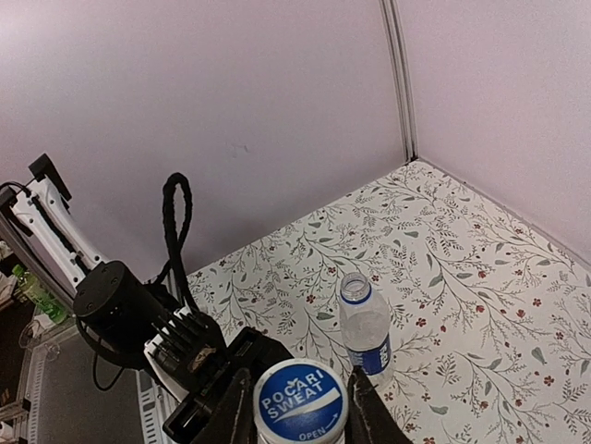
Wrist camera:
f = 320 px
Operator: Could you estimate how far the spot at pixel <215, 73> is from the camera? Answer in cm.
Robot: 57.9
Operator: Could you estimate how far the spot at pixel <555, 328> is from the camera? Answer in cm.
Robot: 36.7
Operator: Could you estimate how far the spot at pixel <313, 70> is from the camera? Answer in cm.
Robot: 65.6
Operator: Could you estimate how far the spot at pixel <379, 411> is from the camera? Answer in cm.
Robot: 6.6
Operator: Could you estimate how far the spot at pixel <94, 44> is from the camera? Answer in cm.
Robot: 44.8
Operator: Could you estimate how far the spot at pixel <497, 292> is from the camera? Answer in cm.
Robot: 46.0
